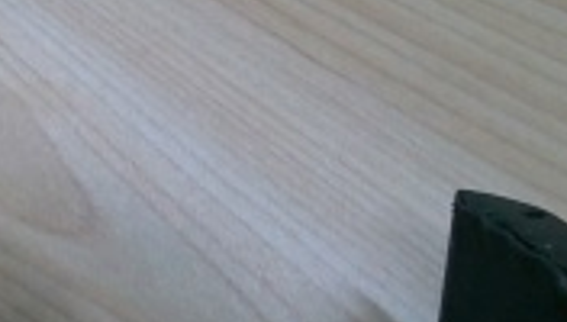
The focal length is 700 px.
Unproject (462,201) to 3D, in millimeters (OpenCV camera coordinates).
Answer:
(22, 5, 93)

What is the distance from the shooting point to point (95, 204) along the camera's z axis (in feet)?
0.378

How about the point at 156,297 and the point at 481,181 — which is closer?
the point at 156,297

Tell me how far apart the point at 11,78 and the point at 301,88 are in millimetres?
55

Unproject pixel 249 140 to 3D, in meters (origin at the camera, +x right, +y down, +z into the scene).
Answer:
(-0.007, -0.004, 0.129)

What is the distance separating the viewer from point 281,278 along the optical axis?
11.6 cm

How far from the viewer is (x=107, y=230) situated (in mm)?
113

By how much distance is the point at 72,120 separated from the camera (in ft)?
0.403

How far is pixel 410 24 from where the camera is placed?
15.4cm

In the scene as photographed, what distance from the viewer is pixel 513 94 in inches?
5.89

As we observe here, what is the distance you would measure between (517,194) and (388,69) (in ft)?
0.111

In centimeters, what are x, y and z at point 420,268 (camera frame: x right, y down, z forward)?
(2.2, 1.8, 12.3)

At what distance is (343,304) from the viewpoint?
0.382ft

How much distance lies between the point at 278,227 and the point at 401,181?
2.5cm

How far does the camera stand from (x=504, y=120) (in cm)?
14.5

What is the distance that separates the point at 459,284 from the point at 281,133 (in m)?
0.050

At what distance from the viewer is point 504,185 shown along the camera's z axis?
0.449 feet

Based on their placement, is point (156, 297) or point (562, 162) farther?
point (562, 162)

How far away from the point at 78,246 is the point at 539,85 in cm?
9.8

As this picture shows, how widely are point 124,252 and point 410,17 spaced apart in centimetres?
8.1
